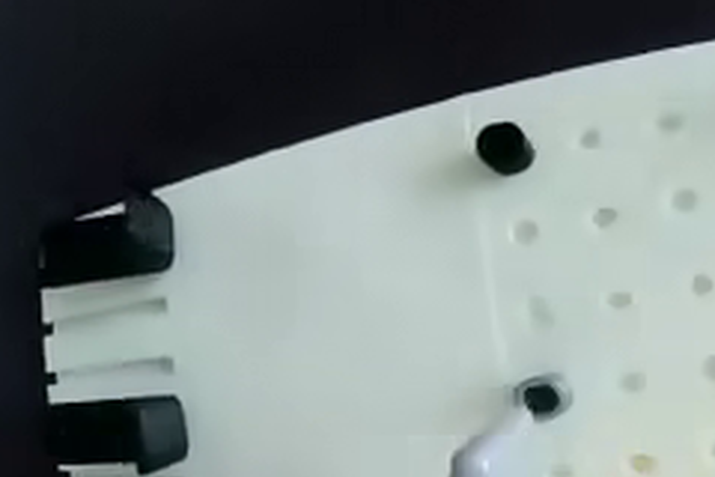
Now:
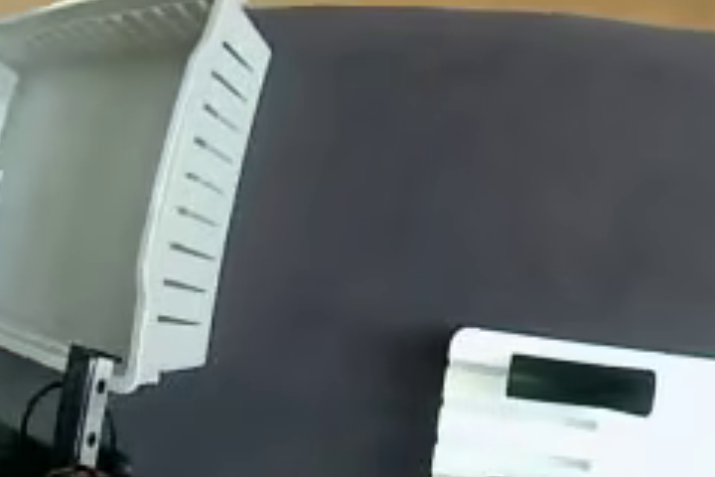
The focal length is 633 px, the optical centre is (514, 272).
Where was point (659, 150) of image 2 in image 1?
out of view
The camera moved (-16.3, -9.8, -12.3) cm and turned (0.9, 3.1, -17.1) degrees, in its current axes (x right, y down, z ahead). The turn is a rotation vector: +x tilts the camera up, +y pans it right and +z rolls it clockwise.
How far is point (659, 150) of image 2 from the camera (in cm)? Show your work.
Match in image 1: out of view, so can't triangulate
Depth by eye ~ 32.4 cm
